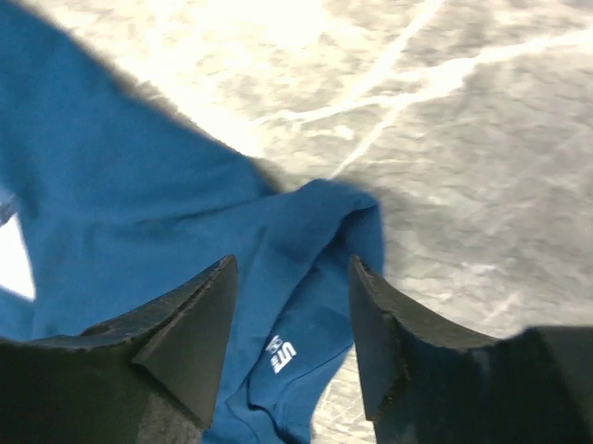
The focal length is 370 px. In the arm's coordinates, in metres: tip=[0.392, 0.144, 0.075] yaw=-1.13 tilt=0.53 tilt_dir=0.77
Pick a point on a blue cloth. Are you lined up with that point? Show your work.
Blue cloth: pixel (131, 203)
Where the gripper would land: (310, 225)
Gap right in the picture: about -0.103 m
Gap up in the picture: about 0.006 m
Picture right, in the arm's axes = (cos(yaw), sin(yaw)) = (cos(-1.13), sin(-1.13)) = (0.427, -0.904)
Picture up, in the arm's axes = (-sin(yaw), cos(yaw)) = (0.904, 0.427)
Move = gap right * picture right + gap up * picture up = -0.103 * (0.427, -0.904) + 0.006 * (0.904, 0.427) = (-0.039, 0.096) m
New position = tip + move = (0.392, 0.144) + (-0.039, 0.096) = (0.353, 0.240) m
Length of the move = sqrt((-0.039)^2 + 0.096^2) = 0.104 m
Lined up (within 0.02 m)? 0.104 >= 0.02, so no
